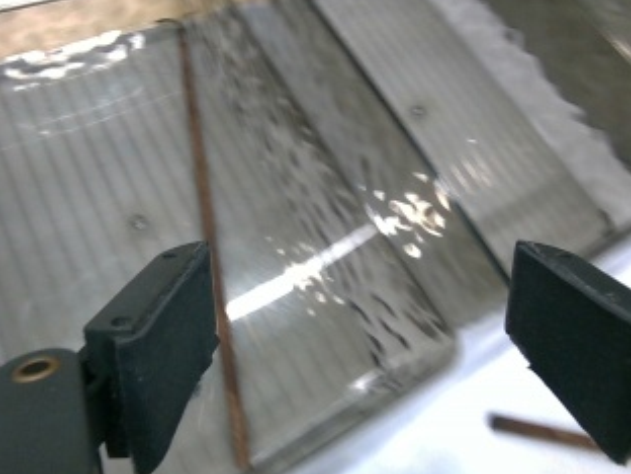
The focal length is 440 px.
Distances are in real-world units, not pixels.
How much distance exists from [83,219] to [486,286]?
0.712 ft

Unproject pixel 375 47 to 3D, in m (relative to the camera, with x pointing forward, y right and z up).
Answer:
(0.306, 0.042, 0.132)

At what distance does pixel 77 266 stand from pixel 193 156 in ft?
0.269

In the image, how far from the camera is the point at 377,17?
1.047ft

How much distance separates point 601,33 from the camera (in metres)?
0.338

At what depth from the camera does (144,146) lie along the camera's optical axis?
246 millimetres

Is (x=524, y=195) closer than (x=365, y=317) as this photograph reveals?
No

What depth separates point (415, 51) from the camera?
12.25 inches

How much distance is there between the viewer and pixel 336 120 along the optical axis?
274mm

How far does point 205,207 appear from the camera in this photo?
237 mm

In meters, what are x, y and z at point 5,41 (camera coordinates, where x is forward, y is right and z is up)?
(0.254, -0.177, 0.112)

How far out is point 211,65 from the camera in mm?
275

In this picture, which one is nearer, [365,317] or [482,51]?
[365,317]

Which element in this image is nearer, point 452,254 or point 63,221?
point 63,221

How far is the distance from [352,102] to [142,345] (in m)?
0.244

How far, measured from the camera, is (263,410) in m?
0.201

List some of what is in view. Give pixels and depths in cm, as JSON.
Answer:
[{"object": "brown chopstick", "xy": [207, 227], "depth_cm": 23.2}]

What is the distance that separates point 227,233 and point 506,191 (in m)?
0.174
